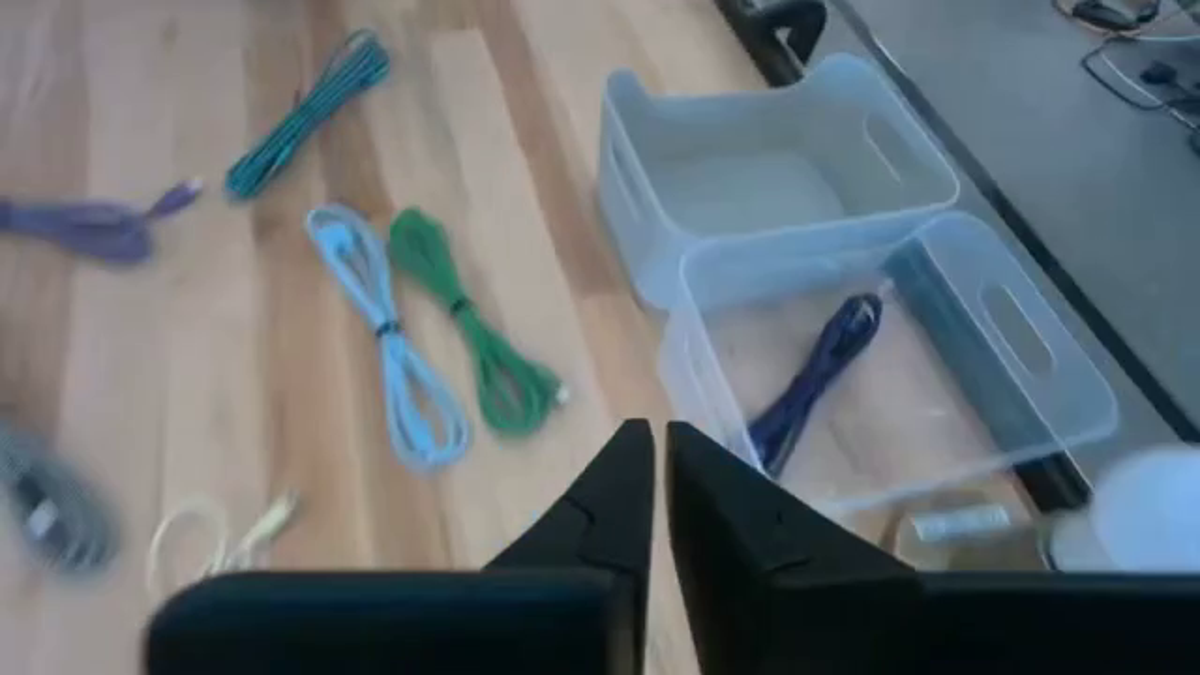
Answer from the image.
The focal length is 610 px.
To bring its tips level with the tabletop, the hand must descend 0.206 m.
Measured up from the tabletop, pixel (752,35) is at 0.017 m.
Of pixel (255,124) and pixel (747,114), pixel (747,114) is higher.
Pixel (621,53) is 0.000 m above the tabletop.
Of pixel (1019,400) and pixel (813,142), pixel (813,142) is lower.
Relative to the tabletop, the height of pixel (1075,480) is 0.029 m.
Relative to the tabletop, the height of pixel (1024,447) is 0.024 m.
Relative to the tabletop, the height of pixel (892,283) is 0.017 m.
